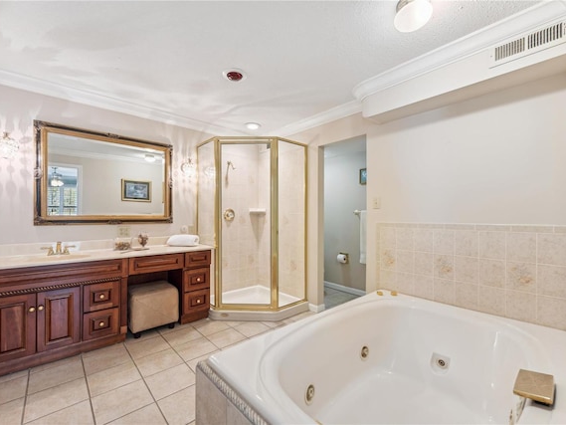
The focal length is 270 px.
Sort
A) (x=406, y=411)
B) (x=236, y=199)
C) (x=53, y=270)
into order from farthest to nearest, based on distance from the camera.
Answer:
(x=236, y=199) → (x=53, y=270) → (x=406, y=411)

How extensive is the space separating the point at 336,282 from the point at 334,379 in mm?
2654

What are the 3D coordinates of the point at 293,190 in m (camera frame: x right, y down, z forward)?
(0.14, -0.27, 3.39)

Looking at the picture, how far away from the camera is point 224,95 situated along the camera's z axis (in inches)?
102

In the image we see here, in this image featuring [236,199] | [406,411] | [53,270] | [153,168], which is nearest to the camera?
[406,411]

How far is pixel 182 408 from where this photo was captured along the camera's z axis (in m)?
1.64

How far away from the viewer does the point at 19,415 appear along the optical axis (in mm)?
1540

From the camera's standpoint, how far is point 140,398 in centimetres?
170

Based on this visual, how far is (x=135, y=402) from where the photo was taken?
5.47 ft

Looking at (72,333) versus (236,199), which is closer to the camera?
(72,333)

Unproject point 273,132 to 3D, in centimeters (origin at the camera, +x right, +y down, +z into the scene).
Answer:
(-14, -110, 374)

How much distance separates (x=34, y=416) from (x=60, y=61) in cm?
234

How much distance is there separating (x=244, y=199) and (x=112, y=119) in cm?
169

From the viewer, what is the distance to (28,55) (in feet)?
6.32

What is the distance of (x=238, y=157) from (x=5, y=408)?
2.91m

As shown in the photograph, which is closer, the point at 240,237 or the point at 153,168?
the point at 153,168

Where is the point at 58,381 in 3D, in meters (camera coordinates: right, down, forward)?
(-1.53, 1.15, 1.85)

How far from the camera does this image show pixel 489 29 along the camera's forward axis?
1.65m

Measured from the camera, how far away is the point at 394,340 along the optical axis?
77.1 inches

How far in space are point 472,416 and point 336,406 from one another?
2.41 feet

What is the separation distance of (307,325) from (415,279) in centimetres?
115

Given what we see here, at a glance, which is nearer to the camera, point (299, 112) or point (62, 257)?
point (62, 257)

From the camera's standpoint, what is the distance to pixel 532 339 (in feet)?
4.91
